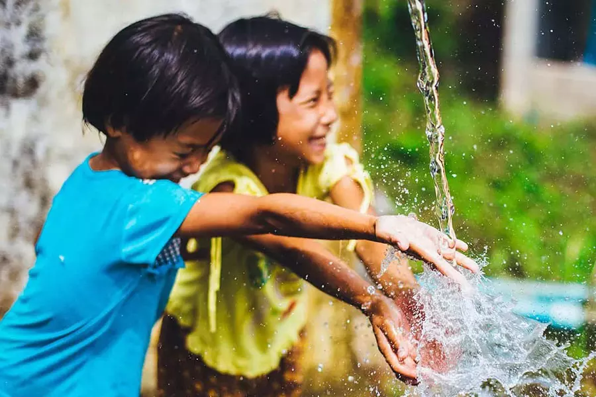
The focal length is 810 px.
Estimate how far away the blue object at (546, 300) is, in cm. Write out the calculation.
Edge pixels: (487, 286), (594, 293)
Actual size ≈ 35.3 cm
Size in the image = √((594 - 487)² + (293 - 286)²) = 107 px
Distance from the camera = focal length × actual size / size in the image = 810 × 35.3 / 107 = 267.2 cm
